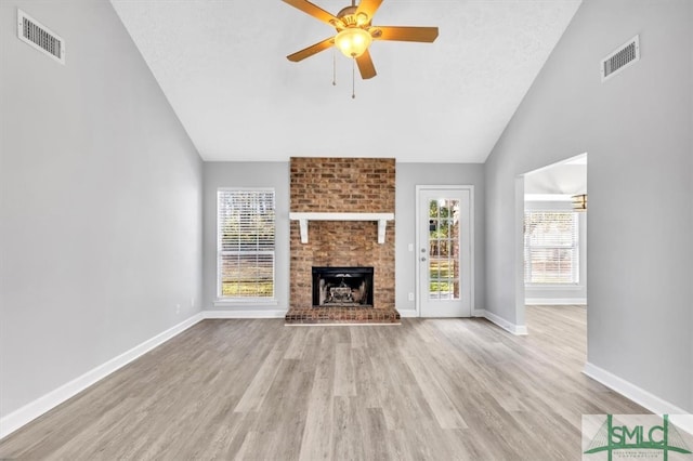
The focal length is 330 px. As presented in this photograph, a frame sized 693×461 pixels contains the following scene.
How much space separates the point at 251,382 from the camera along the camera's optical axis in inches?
115

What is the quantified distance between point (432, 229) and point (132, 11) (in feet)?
15.3

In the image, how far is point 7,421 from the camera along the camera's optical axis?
7.02 ft

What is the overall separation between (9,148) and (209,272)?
3.30 metres

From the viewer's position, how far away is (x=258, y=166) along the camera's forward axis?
5.34 m

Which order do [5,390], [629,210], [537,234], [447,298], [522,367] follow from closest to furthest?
[5,390]
[629,210]
[522,367]
[447,298]
[537,234]

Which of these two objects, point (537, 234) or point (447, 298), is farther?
point (537, 234)

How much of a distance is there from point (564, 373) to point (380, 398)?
1.87m

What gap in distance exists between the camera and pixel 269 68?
3852mm

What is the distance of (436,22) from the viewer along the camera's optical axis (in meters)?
3.40

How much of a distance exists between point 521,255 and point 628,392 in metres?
2.05

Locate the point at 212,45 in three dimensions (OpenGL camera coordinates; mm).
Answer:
(-1446, 1996, -3590)

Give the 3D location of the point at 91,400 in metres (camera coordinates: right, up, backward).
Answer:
(-1.99, -1.33, -2.60)

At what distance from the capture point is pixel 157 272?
395 centimetres

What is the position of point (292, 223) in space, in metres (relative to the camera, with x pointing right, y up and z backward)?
(-0.85, 0.11, -5.28)

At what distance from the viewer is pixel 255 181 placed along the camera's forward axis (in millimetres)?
5328

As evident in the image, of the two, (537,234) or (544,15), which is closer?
(544,15)

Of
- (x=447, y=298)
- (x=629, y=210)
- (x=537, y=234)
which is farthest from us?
(x=537, y=234)

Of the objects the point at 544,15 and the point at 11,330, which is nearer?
the point at 11,330

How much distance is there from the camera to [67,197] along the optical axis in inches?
105

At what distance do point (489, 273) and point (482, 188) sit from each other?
53.8 inches

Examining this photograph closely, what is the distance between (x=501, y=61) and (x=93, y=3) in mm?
4090

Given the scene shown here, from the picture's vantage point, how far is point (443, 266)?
543 cm
